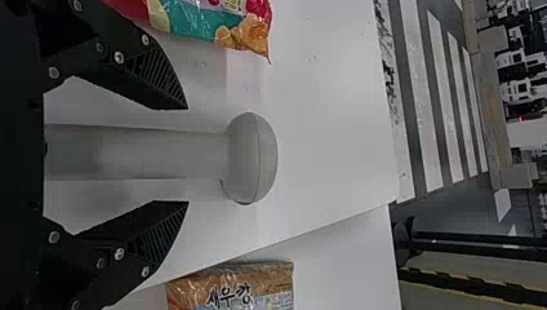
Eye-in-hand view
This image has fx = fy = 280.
Question: Which of pixel (412, 172) and pixel (456, 71) is the camera farther from?
Answer: Pixel (456, 71)

Question: Camera distance of pixel (374, 136), in m?
Answer: Around 0.46 meters

Question: Is pixel (152, 195) in front of pixel (441, 65), as seen from the camera? Return a boolean.
Answer: True

Question: Next, the distance between pixel (409, 63) and pixel (412, 172). I need it in m.
Answer: Around 1.14 meters

Question: Not the pixel distance, the real one: how far is pixel (409, 151) from pixel (456, 71), in m?
Answer: Around 2.66 meters

Question: Say the depth of pixel (409, 63). I need it in m.
Answer: Around 2.85 meters

